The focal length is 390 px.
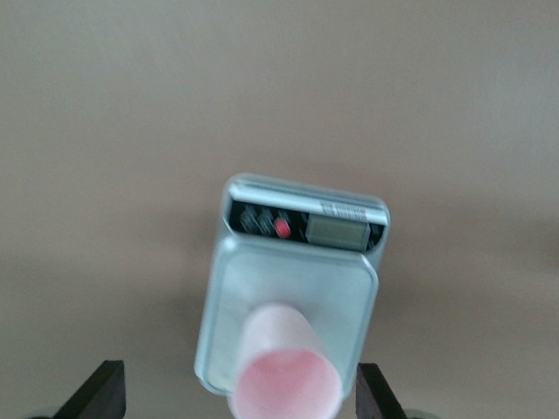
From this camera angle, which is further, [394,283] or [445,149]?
[394,283]

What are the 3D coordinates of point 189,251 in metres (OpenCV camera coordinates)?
(-0.082, 0.038, 0.355)

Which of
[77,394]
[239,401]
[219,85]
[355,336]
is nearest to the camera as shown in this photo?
[77,394]

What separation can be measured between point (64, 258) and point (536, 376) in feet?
1.647

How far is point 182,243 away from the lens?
35.2 centimetres

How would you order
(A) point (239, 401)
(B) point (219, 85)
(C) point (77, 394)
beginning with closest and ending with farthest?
(C) point (77, 394) → (A) point (239, 401) → (B) point (219, 85)

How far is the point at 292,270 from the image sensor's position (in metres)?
0.337

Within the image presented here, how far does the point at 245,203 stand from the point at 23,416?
12.24 inches

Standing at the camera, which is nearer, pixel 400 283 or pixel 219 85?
pixel 219 85

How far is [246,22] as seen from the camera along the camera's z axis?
31.7cm

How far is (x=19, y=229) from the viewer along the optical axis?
1.090ft

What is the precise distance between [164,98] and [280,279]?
179 mm

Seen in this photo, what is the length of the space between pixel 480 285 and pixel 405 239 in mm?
97

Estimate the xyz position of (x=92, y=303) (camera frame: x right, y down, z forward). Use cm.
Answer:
(-17.3, 8.8, 35.5)

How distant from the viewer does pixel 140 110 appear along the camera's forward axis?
32.3cm

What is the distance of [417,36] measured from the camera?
334 mm

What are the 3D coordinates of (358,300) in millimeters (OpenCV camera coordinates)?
(69, 80, 345)

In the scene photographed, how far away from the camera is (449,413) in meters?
0.429

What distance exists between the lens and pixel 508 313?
0.408 m

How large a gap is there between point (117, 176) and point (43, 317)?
0.153 m

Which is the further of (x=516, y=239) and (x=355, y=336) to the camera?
(x=516, y=239)

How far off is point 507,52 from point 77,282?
43.0 cm

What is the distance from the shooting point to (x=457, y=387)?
422 millimetres
